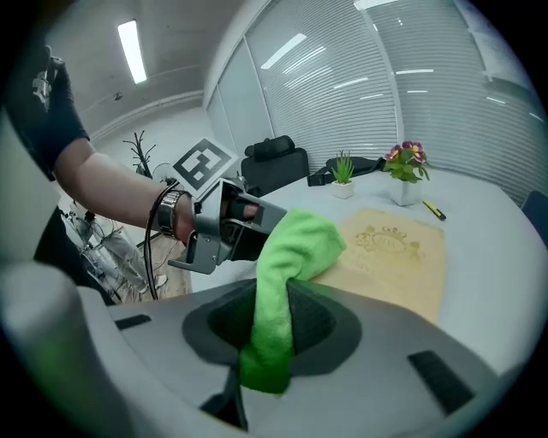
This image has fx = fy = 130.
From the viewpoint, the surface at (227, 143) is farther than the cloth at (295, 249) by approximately 2.10 m.
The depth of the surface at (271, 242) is 0.11 m.
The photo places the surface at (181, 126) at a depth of 2.23 m.
